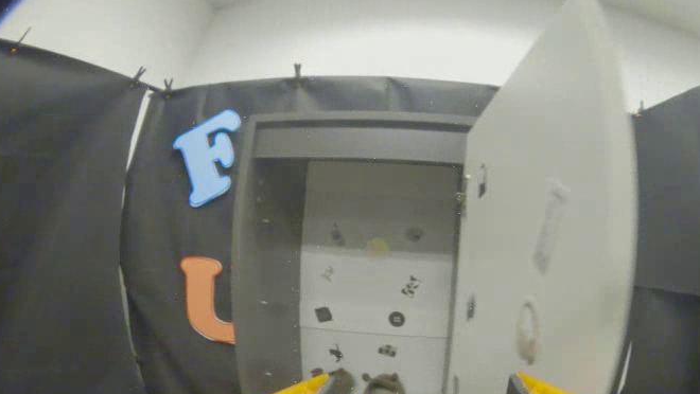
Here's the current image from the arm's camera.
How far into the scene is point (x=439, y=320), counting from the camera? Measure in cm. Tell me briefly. The camera's distance to point (x=439, y=320) comes out to 72.9 cm.
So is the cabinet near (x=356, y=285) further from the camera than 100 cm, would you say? no
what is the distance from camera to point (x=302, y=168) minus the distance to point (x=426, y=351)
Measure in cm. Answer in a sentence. Taking point (x=426, y=351) as the reference, point (x=302, y=168) is farther away by 14.3 cm.
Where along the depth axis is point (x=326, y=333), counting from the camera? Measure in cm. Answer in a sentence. From the viewpoint of this photo, point (x=326, y=333) is 76.9 cm away.
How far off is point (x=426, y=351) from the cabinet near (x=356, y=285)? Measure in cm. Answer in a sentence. The segment joining the cabinet near (x=356, y=285) and point (x=426, y=351) has a length of 24.4 cm.
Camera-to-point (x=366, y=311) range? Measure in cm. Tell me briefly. The camera sees point (x=366, y=311) at a depth of 76.5 cm.
